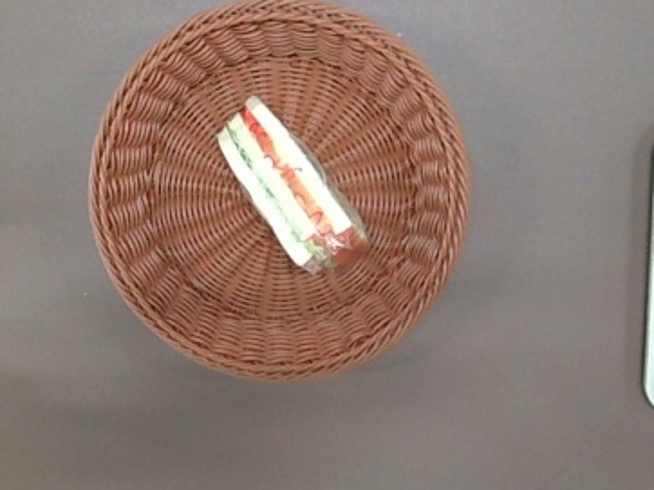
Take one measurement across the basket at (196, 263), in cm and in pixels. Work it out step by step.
Physical span ~ 29.0 cm
Opposite edges: (91, 188), (468, 188)
Span in the image = 468 - 91 = 377 px
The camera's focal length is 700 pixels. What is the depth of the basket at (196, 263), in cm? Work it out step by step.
Distance = focal length * physical span / span in the image = 700 * 29.0 / 377 = 53.8 cm
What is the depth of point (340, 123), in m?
0.562
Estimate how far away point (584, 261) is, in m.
0.603
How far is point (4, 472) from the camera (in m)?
0.656
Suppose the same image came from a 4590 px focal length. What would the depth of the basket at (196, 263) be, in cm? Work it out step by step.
Distance = focal length * physical span / span in the image = 4590 * 29.0 / 377 = 353.1 cm
